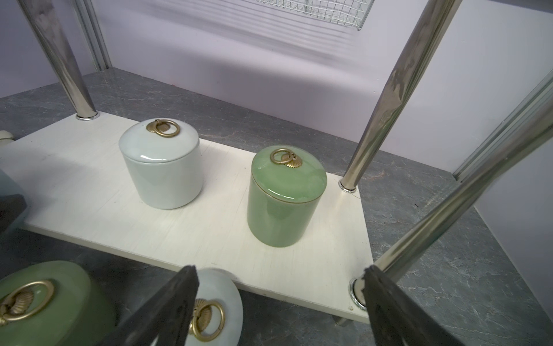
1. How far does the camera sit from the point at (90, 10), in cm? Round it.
55cm
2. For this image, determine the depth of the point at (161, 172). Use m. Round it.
0.20m
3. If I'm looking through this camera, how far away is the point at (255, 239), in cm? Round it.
23cm
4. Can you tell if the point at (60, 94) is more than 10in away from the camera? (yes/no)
yes
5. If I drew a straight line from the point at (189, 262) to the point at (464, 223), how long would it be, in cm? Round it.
55cm
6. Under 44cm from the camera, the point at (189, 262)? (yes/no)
yes
